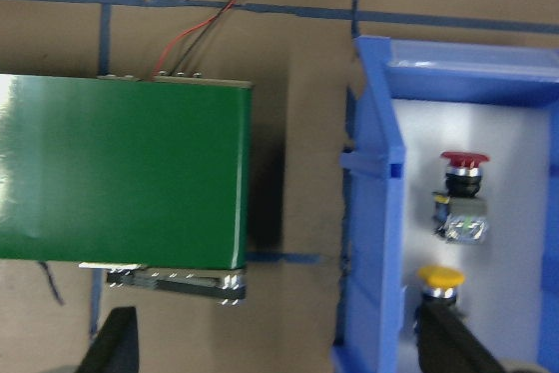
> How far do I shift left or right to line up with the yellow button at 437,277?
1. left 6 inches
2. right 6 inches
2
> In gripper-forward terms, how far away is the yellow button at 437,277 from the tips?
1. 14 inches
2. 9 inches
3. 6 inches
2
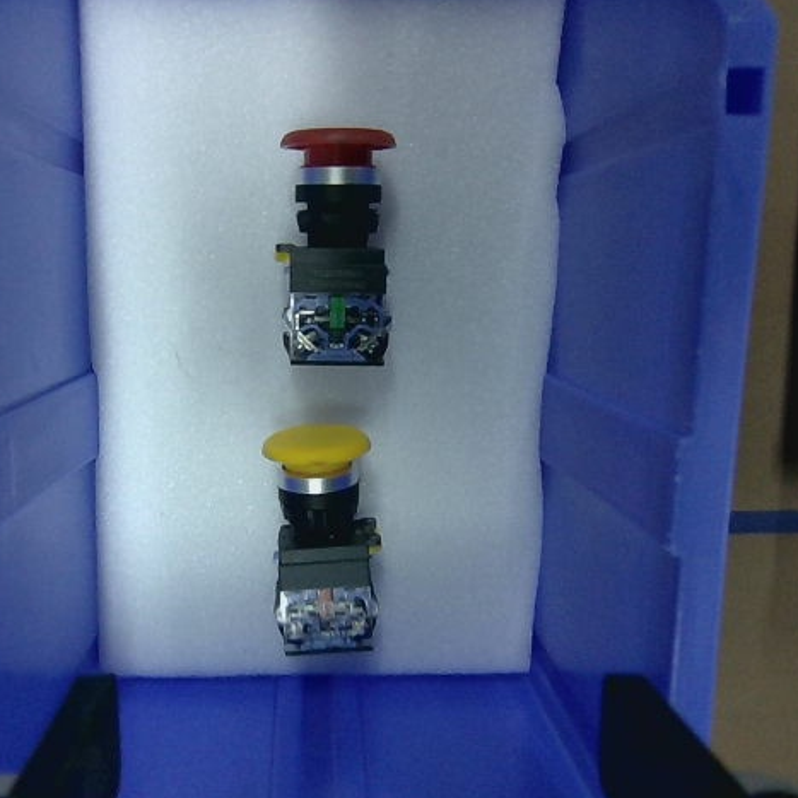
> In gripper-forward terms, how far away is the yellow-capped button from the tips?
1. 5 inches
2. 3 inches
1
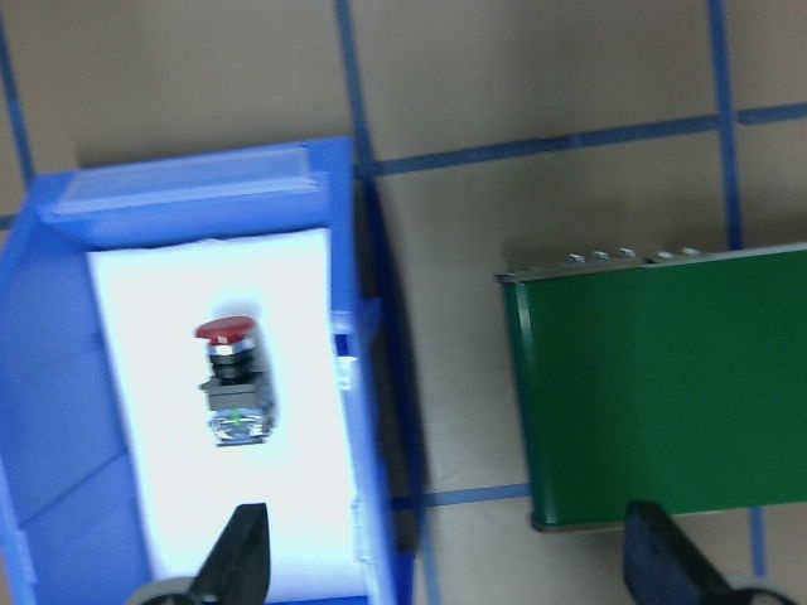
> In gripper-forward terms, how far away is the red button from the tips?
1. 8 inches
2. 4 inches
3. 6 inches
1
